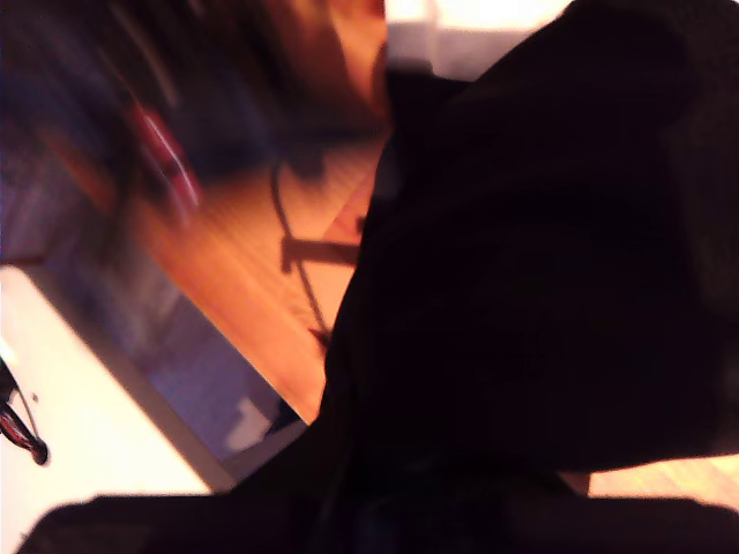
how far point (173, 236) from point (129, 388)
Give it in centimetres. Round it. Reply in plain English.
Measured in 3D, the distance from point (173, 236) to point (129, 388) is 11cm.
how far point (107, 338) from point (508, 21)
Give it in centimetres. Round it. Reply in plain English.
Measured in 3D, the distance from point (107, 338) to point (508, 21) is 32cm.
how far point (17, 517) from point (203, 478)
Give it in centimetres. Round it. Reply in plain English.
Measured in 3D, the distance from point (17, 517) to point (203, 478) is 20cm.
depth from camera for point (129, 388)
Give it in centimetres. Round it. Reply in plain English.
In this image, the depth of point (129, 388) is roughly 35cm.
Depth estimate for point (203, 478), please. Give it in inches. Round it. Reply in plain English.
Point (203, 478) is at a depth of 13in.
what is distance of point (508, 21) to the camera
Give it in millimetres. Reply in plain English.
The estimated depth of point (508, 21) from the camera is 223mm.
